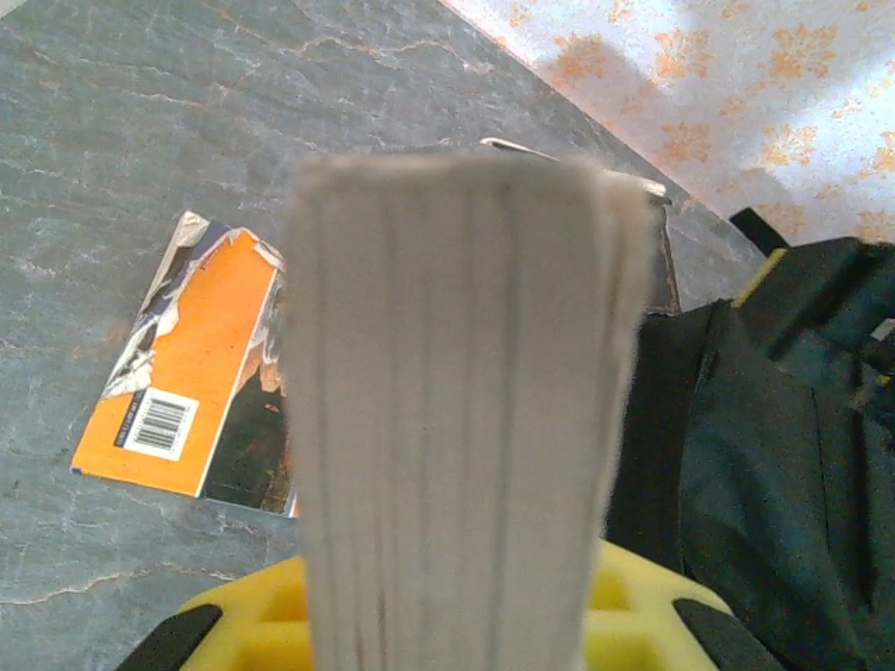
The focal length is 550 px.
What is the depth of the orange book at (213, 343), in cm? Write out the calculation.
Physical size ≈ 16.0 cm
Edges: (182, 492), (237, 228)
Size in pixels = √((237 − 182)² + (492 − 228)²) = 270 px
Distance from the camera = focal length × physical size / size in pixels = 550 × 16.0 / 270 = 32.6 cm
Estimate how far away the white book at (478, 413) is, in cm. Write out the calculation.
Physical size ≈ 2.9 cm
Edges: (290, 413), (621, 413)
Size in pixels = 621 − 290 = 331 px
Distance from the camera = focal length × physical size / size in pixels = 550 × 2.9 / 331 = 4.8 cm
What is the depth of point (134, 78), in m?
0.37
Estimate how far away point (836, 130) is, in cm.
50.8
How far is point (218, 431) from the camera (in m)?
0.32
